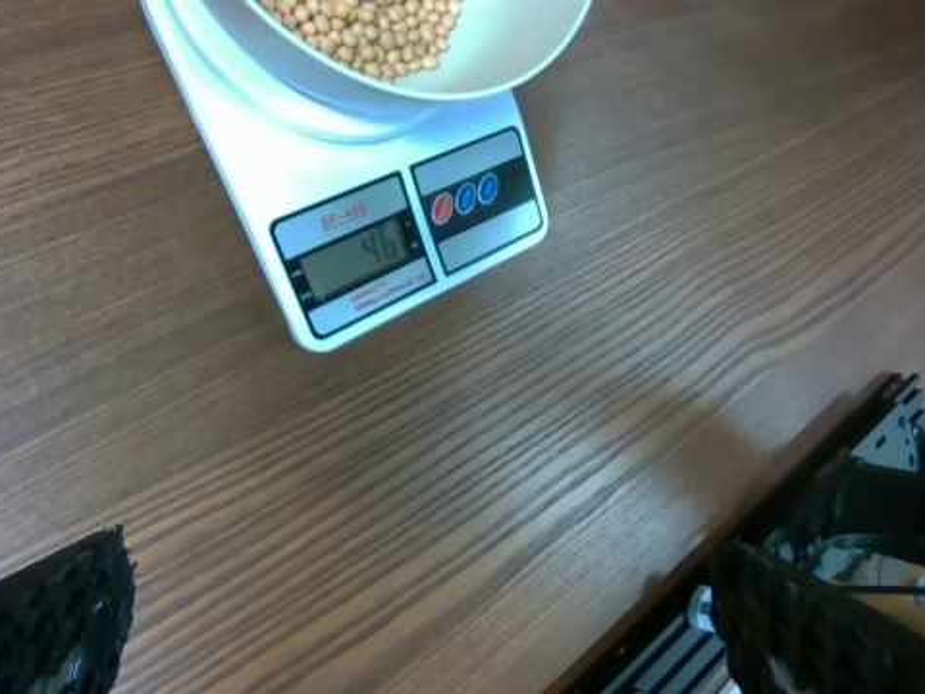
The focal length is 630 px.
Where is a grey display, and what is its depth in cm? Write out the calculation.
Location: (369, 251)
Edge pixels: (309, 280), (404, 237)
Span in the image = √((404 - 309)² + (280 - 237)²) = 104 px
True span ≈ 4.9 cm
Distance from the camera = focal length · true span / span in the image = 630 · 4.9 / 104 = 29.7 cm
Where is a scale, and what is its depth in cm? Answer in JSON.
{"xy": [386, 199], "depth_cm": 28.3}
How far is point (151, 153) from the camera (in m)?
0.26
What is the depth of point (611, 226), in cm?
37.7
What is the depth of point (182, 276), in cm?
26.2
